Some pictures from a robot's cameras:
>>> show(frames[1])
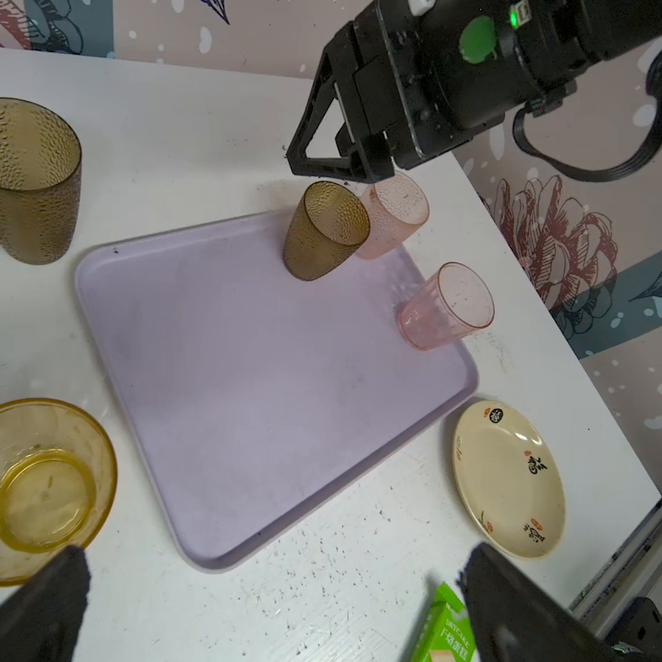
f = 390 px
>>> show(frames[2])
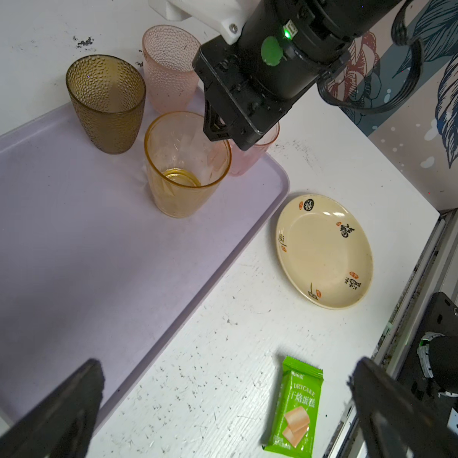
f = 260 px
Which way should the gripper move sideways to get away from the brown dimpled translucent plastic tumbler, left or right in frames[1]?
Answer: right
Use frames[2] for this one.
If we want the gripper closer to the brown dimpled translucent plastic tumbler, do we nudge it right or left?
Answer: left
